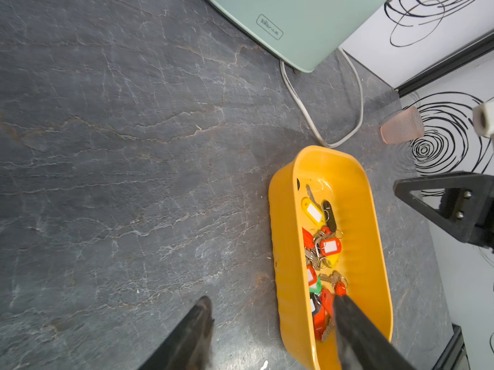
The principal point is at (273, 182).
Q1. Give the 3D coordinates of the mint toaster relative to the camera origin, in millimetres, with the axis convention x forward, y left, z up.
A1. (283, -58, 198)

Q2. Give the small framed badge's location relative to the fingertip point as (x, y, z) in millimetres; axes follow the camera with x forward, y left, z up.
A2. (183, 4, 252)

